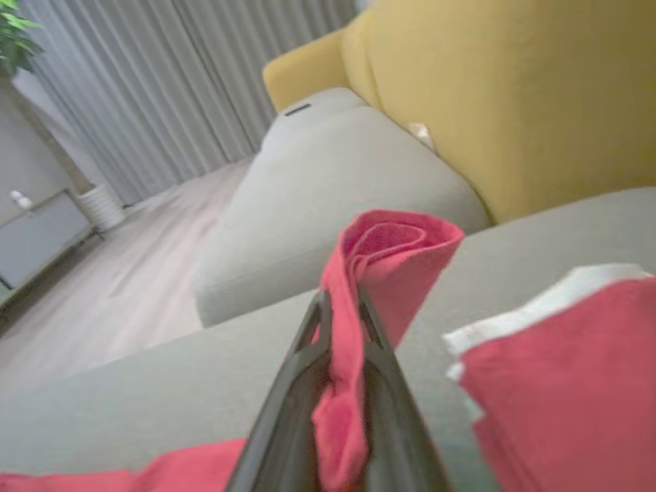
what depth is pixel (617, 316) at 0.16 metres
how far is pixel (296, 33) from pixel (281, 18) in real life 0.17 metres
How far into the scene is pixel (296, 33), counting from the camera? 3.24 metres
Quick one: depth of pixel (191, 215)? 2.47 metres
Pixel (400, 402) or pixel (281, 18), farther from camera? pixel (281, 18)
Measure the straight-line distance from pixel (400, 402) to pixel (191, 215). 2.62 metres
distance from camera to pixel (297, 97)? 2.68 metres
